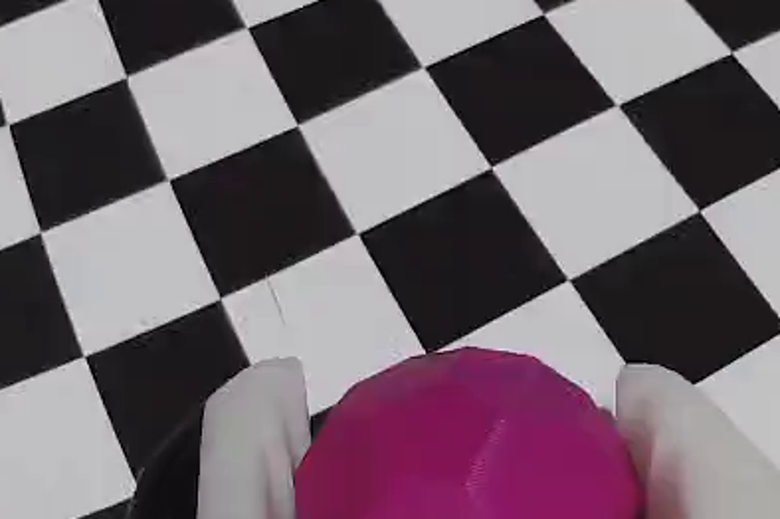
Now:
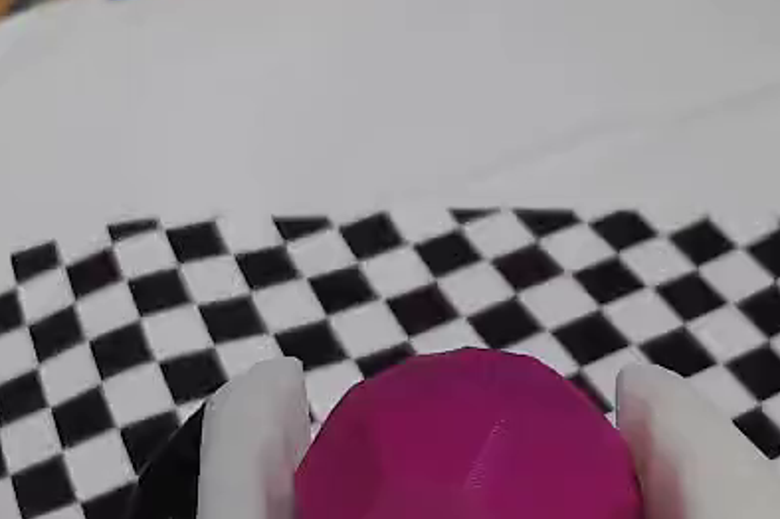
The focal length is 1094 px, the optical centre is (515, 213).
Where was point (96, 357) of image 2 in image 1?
out of view
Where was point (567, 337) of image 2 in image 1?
[656, 123]
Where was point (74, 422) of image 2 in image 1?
out of view
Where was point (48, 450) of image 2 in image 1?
out of view
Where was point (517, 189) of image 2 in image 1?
out of view
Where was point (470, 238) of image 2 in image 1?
out of view
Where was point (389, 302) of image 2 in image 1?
[257, 34]
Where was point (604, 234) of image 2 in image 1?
out of view
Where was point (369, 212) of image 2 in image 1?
out of view
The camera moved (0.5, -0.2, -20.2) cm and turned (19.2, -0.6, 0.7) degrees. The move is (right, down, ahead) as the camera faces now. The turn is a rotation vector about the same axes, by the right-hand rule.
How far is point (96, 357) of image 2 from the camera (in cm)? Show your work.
In image 1: out of view, so can't triangulate
Estimated depth ≈ 32.8 cm
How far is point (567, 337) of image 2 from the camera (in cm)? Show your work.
In image 1: (656, 123)
Lens distortion: small
Corrected for the turn = (656, 123) rotated by (-19.2, 0.6, -0.7) degrees = (673, 494)
Shift in y = 494 − 337 = 157 px
Pixels from centre = 494 − 213 = 281 px
Depth = (focal length × move down − pixels from centre × move ahead) ÷ shift = (1094 × (-0.2) − 281 × (-20.2)) ÷ 157 = (-218.8 − (-5676.2)) ÷ 157 = 5457.4 ÷ 157 = 34.8 cm
